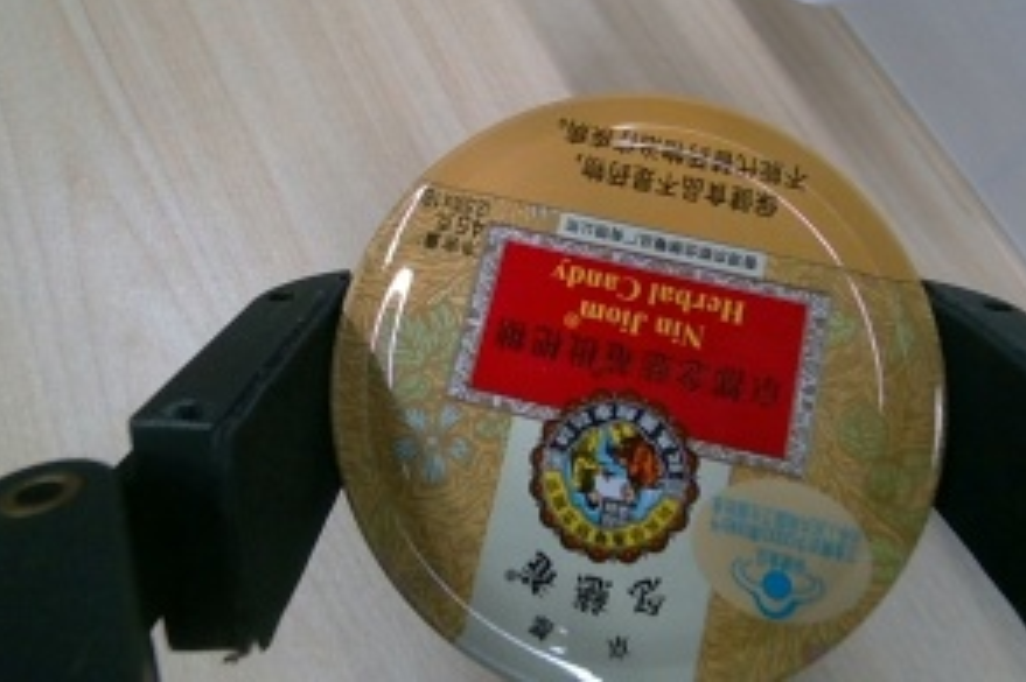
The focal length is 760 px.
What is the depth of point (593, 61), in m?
0.17
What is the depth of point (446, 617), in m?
0.08
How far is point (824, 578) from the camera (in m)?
0.08
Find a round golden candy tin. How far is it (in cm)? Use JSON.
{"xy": [639, 358], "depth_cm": 8.0}
